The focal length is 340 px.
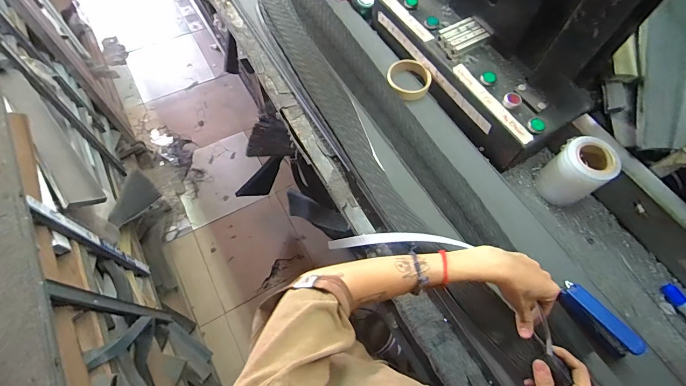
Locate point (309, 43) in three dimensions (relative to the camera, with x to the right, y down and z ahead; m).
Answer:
(-0.072, -0.319, 0.729)

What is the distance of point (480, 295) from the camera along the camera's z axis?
1.548ft

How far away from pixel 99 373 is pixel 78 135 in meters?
0.768

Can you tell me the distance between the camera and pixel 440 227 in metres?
0.578

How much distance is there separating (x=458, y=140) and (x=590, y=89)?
0.252m

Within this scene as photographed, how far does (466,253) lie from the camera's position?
404 millimetres

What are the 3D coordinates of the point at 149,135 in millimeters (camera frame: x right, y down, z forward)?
(-1073, -322, 1892)

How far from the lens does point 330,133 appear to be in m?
0.643

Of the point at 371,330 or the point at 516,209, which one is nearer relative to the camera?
the point at 516,209

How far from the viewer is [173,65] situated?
7.343 ft

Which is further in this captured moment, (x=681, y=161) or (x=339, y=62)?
(x=339, y=62)

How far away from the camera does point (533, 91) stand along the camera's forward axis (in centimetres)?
60.4

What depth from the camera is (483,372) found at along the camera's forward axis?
0.496 meters

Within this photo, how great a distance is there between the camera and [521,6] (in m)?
0.593

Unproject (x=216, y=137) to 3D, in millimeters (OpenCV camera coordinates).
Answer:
(-717, -314, 1934)

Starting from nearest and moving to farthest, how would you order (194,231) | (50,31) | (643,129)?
1. (643,129)
2. (50,31)
3. (194,231)

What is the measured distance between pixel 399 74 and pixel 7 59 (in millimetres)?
912

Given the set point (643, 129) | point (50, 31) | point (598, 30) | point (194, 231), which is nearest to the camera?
point (598, 30)

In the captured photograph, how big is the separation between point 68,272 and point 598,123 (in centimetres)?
102.8

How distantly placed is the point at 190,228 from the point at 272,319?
1484mm

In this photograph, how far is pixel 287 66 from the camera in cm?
71.2

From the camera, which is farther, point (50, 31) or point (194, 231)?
point (194, 231)

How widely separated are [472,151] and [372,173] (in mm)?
203
